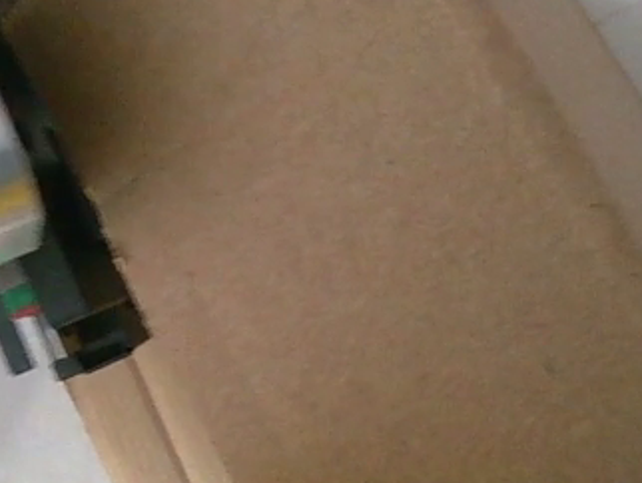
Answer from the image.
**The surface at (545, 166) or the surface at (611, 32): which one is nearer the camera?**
The surface at (545, 166).

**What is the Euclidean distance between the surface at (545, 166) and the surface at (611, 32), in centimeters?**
~16.3 cm.

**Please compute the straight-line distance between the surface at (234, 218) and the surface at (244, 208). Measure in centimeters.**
~0.2 cm.

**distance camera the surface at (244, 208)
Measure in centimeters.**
~9.0 cm.

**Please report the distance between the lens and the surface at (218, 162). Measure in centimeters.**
~9.1 cm.

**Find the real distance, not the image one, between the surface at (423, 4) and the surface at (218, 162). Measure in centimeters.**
~2.8 cm.

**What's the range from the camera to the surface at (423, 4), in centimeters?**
~7.8 cm.

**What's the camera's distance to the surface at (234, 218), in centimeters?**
~9.1 cm.

